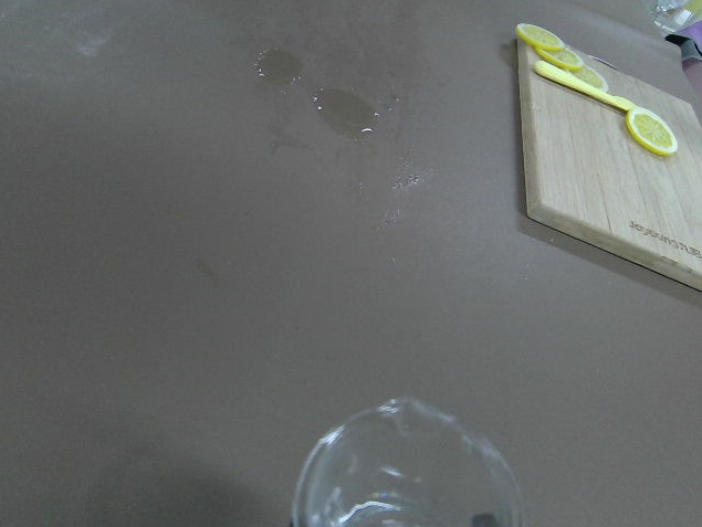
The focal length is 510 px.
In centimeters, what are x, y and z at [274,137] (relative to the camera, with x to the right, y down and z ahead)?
(-5.3, -8.7, 35.3)

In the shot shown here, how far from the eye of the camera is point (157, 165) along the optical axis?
0.302 metres

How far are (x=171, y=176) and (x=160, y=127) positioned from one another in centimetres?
4.2

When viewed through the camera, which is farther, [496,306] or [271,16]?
[271,16]

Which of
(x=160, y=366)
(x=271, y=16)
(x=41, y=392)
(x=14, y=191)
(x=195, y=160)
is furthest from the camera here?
(x=271, y=16)

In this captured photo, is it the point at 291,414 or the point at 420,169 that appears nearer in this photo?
the point at 291,414

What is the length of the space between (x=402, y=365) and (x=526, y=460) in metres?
0.080

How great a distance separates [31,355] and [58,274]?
1.66 inches

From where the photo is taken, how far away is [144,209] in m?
0.279

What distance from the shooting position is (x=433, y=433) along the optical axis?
0.743ft

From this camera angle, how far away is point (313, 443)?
23.4 centimetres

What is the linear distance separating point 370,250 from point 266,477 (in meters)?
0.150

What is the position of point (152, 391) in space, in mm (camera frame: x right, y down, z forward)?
(-87, 56, 223)

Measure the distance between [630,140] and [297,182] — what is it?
0.365 meters

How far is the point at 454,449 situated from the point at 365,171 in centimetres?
20.6

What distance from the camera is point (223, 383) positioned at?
237 millimetres

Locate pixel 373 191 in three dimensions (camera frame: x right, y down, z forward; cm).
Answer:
(1.5, -5.0, 35.4)

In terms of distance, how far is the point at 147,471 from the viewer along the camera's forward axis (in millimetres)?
204

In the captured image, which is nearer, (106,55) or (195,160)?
(195,160)

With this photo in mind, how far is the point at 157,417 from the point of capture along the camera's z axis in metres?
0.218

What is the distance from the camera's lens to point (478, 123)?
0.459 meters

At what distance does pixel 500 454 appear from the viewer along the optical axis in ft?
0.865

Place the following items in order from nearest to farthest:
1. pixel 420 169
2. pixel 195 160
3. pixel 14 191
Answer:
pixel 14 191 < pixel 195 160 < pixel 420 169
